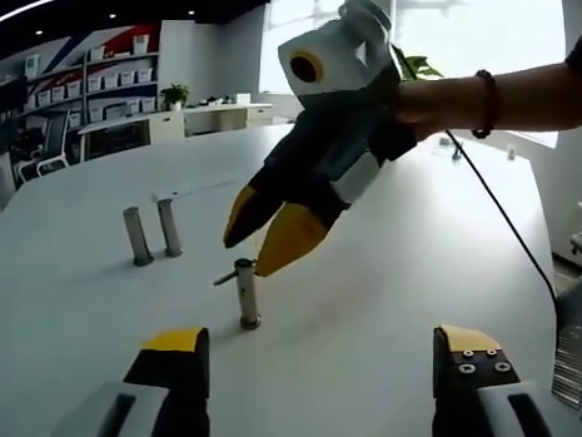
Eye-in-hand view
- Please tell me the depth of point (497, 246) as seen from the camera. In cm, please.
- That's 31.7 cm.
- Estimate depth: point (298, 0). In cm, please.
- Maybe 299.5 cm.
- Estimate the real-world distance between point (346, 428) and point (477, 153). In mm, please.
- Around 1376 mm.
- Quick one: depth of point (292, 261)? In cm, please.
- Roughly 16.2 cm from the viewpoint.
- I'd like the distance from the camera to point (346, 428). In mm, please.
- Point (346, 428) sits about 127 mm away.
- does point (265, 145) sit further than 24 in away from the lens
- Yes
